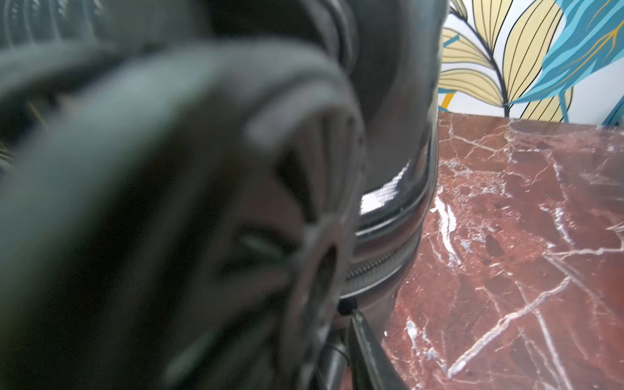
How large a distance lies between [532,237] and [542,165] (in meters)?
0.164

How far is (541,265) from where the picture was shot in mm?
209

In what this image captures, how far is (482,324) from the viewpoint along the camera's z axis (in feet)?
0.582

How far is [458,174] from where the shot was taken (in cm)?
33.5

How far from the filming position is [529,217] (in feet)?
0.837

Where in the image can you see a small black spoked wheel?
(319, 244)

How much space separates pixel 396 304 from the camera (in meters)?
0.198

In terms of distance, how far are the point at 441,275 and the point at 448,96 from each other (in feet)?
1.661

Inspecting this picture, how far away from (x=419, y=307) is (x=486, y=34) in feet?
1.818

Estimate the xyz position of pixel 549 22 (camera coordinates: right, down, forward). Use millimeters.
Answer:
(432, -294, 402)

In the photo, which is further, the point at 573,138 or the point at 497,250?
the point at 573,138

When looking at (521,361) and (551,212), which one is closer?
(521,361)

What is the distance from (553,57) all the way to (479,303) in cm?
51.2

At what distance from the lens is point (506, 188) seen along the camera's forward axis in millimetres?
299

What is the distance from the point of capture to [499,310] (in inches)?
7.21

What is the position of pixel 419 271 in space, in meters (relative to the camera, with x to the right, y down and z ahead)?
(0.106, 0.071, 0.220)

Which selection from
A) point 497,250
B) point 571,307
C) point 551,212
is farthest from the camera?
point 551,212

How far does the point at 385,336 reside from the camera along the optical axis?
0.179m
